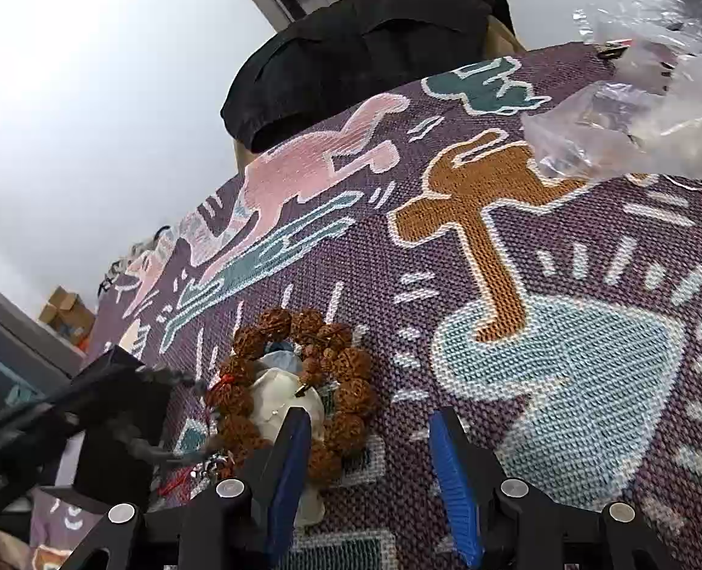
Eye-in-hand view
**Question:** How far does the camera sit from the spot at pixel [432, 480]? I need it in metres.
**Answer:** ~0.13 metres

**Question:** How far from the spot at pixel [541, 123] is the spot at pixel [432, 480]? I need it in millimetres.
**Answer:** ~199 millimetres

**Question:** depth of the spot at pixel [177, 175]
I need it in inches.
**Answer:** ~65 inches

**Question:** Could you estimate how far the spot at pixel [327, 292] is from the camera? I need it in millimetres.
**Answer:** ~241 millimetres

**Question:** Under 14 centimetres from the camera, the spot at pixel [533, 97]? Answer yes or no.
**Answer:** No

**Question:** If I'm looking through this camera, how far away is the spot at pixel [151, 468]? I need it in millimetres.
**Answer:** ~219 millimetres

